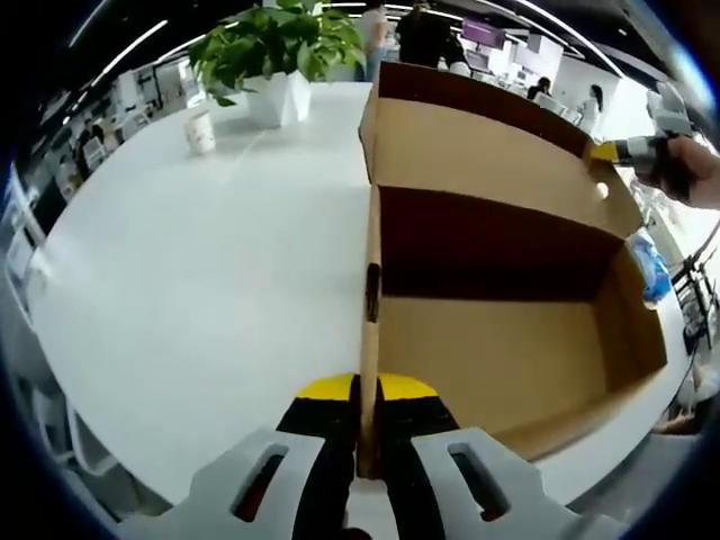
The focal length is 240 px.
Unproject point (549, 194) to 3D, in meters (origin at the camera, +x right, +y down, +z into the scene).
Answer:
(0.153, -0.062, 0.150)

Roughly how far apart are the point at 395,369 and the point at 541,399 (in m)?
0.14

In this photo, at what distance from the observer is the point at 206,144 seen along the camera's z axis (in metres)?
0.35

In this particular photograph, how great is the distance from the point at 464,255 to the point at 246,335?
194mm

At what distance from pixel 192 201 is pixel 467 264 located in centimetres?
36.4

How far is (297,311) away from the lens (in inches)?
7.35

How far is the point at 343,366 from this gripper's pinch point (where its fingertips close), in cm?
4.7

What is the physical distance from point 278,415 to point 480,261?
0.21 meters

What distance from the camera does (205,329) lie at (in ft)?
0.55

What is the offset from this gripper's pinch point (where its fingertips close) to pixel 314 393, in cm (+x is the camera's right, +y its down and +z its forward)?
(-1.9, 0.0, -3.8)

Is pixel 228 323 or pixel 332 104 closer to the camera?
pixel 228 323

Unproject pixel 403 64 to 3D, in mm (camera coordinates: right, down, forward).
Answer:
(38, -219, 184)

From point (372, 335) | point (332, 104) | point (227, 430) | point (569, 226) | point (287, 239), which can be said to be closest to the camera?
point (372, 335)

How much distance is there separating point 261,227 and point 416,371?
0.21 meters

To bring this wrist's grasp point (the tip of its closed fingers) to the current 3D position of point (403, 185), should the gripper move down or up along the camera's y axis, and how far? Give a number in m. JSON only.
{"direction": "up", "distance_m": 0.101}

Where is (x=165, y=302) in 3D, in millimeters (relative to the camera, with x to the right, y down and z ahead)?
(-208, 35, 177)

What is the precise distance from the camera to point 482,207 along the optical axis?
0.477ft

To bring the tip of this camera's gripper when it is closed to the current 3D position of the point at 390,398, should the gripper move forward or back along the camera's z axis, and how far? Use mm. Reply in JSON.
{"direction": "back", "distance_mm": 44}

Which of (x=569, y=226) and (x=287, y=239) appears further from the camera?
(x=287, y=239)

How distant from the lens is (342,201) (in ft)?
0.88

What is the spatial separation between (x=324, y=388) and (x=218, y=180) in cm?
35.1

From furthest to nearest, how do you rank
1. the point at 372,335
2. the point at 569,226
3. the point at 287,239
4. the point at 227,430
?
the point at 287,239
the point at 569,226
the point at 227,430
the point at 372,335

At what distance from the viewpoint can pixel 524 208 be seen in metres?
0.14

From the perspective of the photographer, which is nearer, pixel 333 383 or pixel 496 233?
pixel 333 383

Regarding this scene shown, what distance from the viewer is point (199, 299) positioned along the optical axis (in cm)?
18.3

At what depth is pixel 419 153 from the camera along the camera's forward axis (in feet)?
0.49

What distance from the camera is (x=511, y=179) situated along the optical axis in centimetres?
14.9
